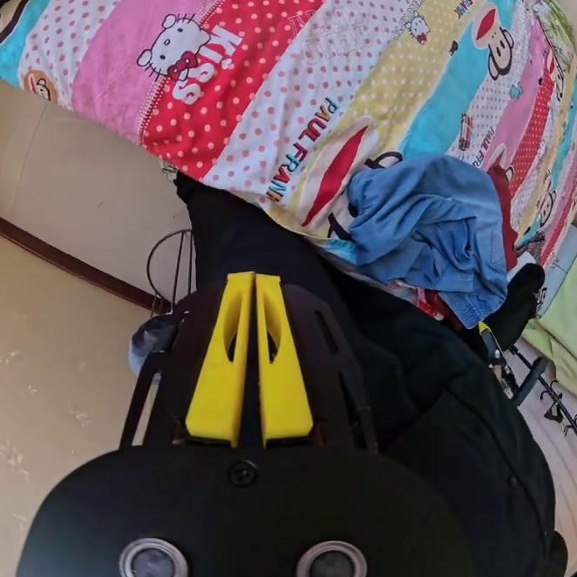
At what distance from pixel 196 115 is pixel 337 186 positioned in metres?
0.19

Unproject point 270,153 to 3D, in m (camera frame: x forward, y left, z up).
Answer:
(0.250, 0.016, 0.150)

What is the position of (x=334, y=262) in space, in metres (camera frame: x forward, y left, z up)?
(0.378, -0.072, 0.040)

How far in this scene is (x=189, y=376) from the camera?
0.231ft

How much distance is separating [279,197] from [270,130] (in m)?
0.08

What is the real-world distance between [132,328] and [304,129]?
0.93 metres

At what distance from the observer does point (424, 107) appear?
0.28 meters

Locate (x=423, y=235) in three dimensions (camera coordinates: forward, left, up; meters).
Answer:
(0.385, -0.232, 0.089)

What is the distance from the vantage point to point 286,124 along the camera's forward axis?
24.3 centimetres

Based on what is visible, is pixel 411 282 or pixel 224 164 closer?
pixel 224 164

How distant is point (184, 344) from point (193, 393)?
2.0 cm

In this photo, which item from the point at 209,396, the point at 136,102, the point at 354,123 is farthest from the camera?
the point at 354,123

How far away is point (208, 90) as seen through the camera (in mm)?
199

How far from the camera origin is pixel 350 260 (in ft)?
1.18

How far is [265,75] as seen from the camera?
20.8 centimetres

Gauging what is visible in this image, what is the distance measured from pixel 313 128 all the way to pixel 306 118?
0.01 m

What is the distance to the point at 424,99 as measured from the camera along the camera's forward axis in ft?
0.91

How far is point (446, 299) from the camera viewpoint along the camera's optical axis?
471 mm

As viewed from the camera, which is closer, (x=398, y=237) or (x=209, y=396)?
(x=209, y=396)

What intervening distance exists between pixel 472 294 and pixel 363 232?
0.34 meters

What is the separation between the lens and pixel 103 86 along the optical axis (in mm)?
161

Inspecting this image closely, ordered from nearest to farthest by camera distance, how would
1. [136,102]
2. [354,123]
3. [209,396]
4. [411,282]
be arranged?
[209,396], [136,102], [354,123], [411,282]
